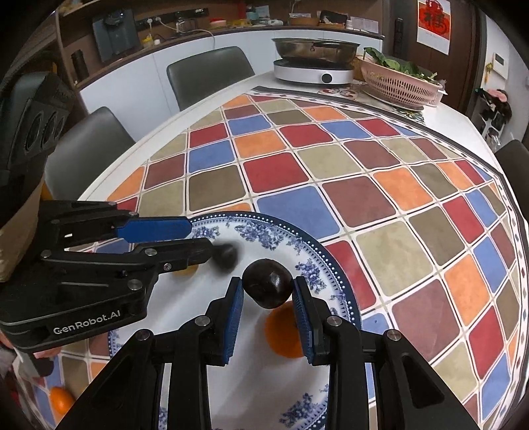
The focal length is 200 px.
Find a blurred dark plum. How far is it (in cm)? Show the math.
Pixel: (226, 256)
Endpoints: (225, 242), (225, 273)
Span in pixels = 273 - 242 = 31 px
Real span ≈ 2.8 cm
Distance from the camera = focal length · real span / span in pixels = 200 · 2.8 / 31 = 18.1 cm
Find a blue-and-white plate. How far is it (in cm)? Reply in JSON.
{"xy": [317, 265], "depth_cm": 15.8}
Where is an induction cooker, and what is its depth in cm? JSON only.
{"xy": [314, 74], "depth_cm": 41.0}
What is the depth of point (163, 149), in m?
0.321
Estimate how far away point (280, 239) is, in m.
0.176
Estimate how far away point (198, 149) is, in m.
0.300
